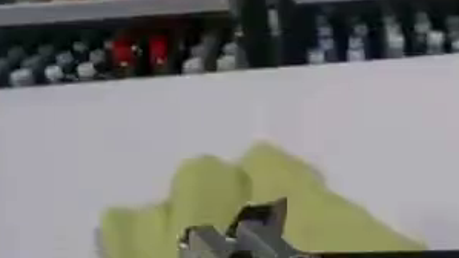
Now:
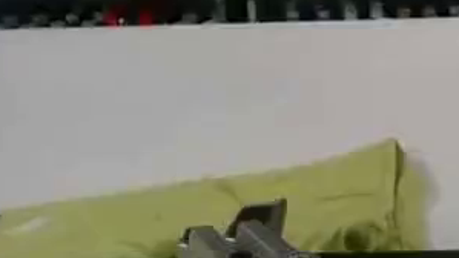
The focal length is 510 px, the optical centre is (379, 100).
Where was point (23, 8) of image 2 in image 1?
[29, 38]
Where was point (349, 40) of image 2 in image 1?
[399, 91]
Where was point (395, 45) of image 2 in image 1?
out of view
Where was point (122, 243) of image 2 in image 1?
out of view
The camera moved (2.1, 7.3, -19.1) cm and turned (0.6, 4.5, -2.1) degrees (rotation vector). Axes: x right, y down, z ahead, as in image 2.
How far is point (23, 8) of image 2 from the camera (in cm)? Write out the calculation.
Same point in image 1: (29, 38)
Lens distortion: too large to triangulate
Depth ≈ 131.9 cm
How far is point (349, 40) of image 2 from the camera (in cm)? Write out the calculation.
Same point in image 1: (399, 91)
Lens distortion: small
Without the rotation = (399, 91) rotated by (-0.6, -4.5, 2.1) degrees = (359, 96)
Parallax in y = 96 − 40 = 56 px
Pixels from centre = 96 − 100 = -4 px
Depth = (focal length × move down − pixels from centre × move ahead) / parallax = (510 × 7.3 − (-4) × (-19.1)) / 56 = (3723 − 76.4) / 56 = 3646.6 / 56 = 65.1 cm
